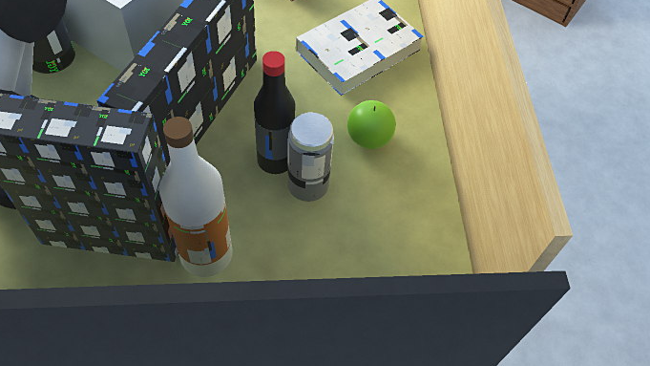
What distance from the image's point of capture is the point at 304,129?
0.870m

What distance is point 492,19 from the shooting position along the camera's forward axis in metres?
0.848

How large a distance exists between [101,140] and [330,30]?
22.35 inches

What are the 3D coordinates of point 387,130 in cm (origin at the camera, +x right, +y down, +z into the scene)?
(10.1, -8.4, 99.6)

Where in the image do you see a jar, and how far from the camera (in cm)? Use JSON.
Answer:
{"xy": [309, 156], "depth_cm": 87.2}

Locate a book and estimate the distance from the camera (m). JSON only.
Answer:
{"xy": [358, 45], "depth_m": 1.123}

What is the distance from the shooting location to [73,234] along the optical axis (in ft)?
2.878

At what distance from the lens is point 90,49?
43.96 inches

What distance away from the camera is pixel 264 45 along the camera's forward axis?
1.158 meters

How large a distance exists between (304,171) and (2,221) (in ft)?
1.486

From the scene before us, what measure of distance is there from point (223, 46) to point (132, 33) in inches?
6.02

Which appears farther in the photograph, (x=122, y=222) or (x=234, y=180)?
(x=234, y=180)

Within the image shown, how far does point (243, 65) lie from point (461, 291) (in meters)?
0.618

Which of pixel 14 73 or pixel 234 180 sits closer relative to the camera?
pixel 14 73

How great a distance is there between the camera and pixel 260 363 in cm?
79.5

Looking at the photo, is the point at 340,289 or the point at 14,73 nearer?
the point at 340,289

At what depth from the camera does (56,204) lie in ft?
2.648

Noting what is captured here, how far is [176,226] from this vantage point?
788 mm

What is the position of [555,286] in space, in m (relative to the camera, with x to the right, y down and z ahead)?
(0.238, 0.107, 0.644)

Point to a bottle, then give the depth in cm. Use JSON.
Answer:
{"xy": [273, 116], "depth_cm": 88.6}
